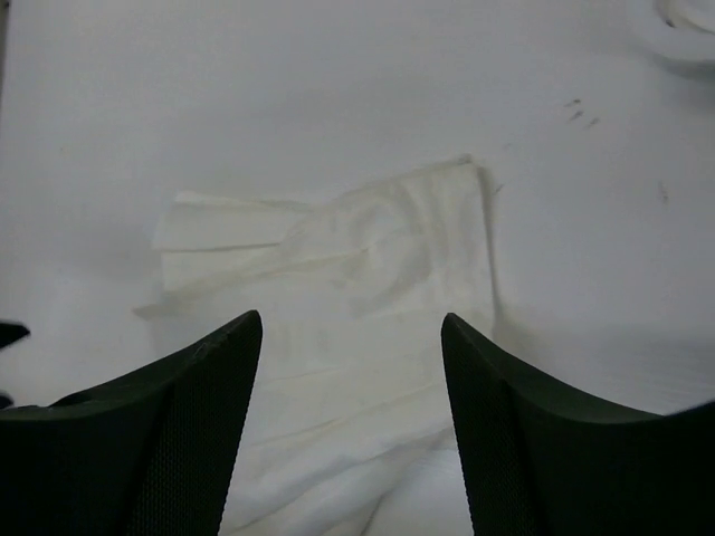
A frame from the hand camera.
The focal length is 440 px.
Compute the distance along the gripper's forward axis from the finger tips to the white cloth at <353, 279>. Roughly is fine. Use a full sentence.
The approach-axis offset between the TCP and the white cloth at <353, 279> is 18 centimeters.
